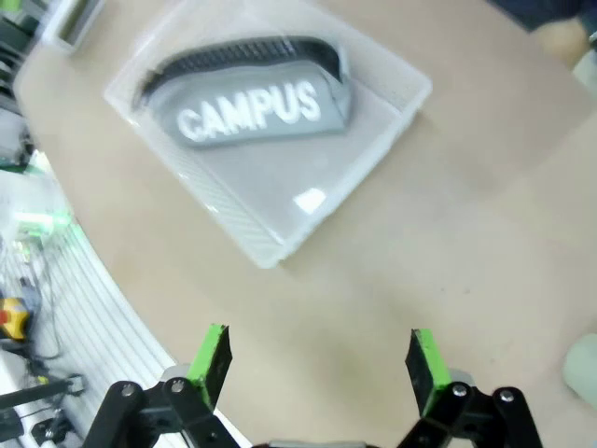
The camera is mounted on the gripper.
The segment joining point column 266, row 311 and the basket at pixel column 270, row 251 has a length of 87 mm.
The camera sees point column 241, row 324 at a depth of 354 mm.
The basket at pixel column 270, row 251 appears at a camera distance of 293 mm.
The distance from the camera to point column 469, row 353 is 295 mm.
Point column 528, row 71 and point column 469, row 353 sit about 321 mm from each other.
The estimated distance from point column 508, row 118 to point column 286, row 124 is 239 mm.
